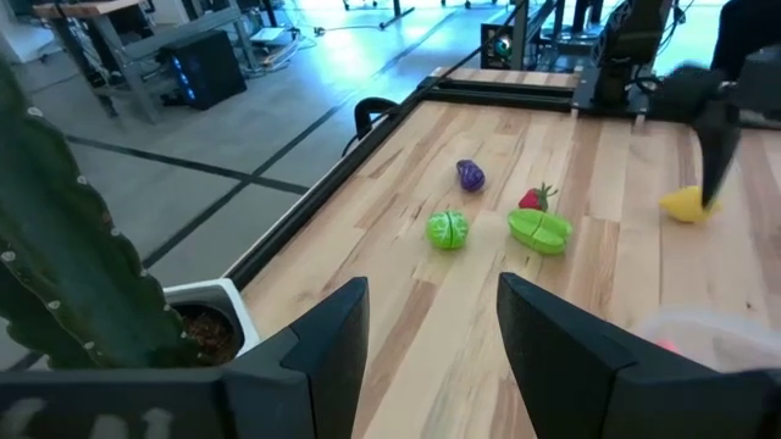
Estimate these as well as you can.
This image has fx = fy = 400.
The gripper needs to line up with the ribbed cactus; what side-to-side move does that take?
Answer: 164 mm left
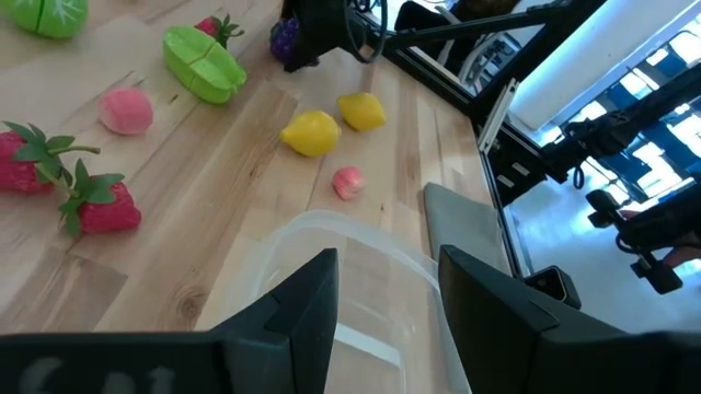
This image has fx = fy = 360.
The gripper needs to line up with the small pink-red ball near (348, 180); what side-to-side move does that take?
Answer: 16 mm left
